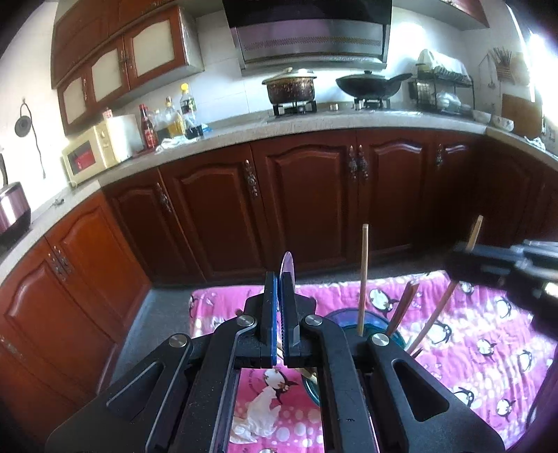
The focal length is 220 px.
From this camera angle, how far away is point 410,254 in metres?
1.04

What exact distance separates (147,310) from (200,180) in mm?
853

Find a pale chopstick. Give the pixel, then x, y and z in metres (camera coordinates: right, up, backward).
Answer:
[362,279], at (0.088, -0.052, -0.201)

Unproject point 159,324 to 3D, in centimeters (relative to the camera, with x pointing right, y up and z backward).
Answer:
(-63.1, -52.8, -96.1)

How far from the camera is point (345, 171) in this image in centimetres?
79.0

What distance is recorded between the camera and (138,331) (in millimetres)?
917

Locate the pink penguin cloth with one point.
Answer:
[488, 342]

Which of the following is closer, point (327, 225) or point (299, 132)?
point (299, 132)

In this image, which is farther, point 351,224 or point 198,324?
point 351,224

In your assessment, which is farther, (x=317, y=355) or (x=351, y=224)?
(x=351, y=224)

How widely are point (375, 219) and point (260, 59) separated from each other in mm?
1054

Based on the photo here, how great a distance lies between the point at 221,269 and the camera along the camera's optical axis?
42.11 inches

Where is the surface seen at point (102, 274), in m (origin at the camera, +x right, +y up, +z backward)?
(-0.827, -0.220, -0.760)

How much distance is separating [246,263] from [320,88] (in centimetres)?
108.2

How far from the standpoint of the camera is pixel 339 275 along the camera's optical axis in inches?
42.85

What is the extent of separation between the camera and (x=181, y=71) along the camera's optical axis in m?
0.85

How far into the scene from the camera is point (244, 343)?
7.2 centimetres

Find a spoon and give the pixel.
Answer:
(288, 270)

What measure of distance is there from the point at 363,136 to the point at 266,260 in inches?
27.79

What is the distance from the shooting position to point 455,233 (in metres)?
0.93

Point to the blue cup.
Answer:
[348,322]

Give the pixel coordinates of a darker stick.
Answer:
(404, 308)
